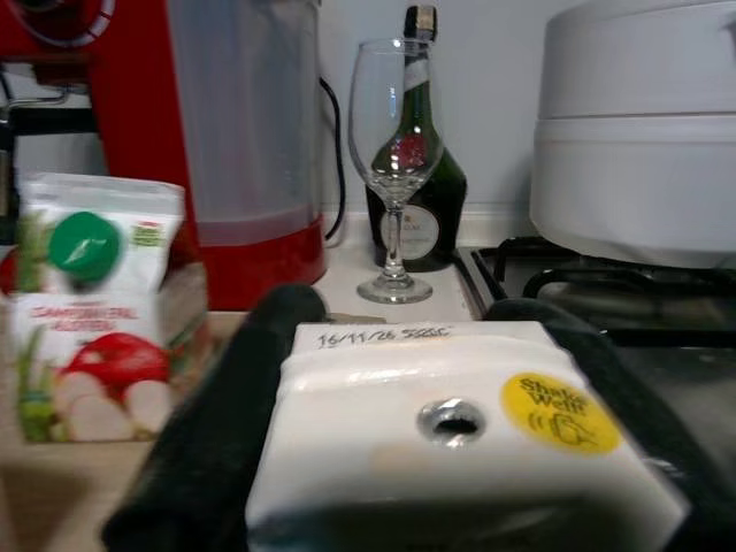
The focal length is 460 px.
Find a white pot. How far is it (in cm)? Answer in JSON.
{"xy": [637, 190], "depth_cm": 27.5}
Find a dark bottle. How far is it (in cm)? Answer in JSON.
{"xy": [432, 209], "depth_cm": 39.4}
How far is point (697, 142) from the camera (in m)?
0.254
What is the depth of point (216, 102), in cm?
30.2
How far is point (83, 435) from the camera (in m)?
0.180
